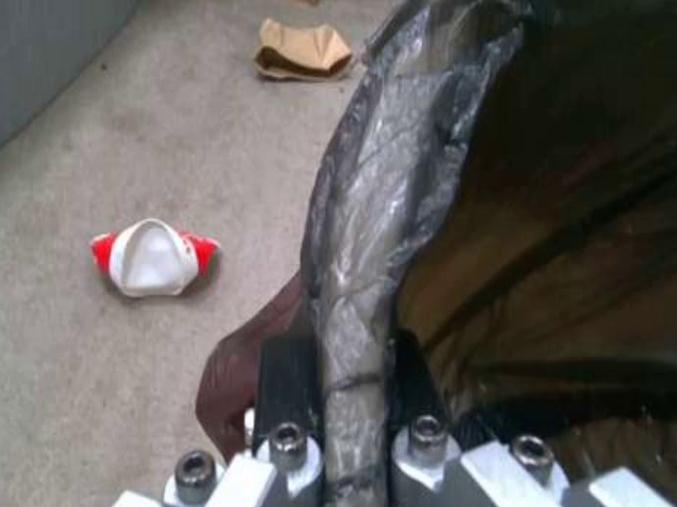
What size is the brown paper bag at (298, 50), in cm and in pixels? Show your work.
Actual span ≈ 18.8 cm
Endpoints: (260, 47), (350, 56)
Span in pixels = √((350 − 260)² + (56 − 47)²) = 90 px
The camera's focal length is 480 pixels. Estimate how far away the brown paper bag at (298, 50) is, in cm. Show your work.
Depth = focal length × actual span ÷ span in pixels = 480 × 18.8 ÷ 90 = 100.3 cm
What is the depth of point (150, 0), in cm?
110.7
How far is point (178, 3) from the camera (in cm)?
112.7
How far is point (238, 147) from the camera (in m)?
0.815
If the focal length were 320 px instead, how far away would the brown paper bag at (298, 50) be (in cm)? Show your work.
Depth = focal length × actual span ÷ span in pixels = 320 × 18.8 ÷ 90 = 66.8 cm
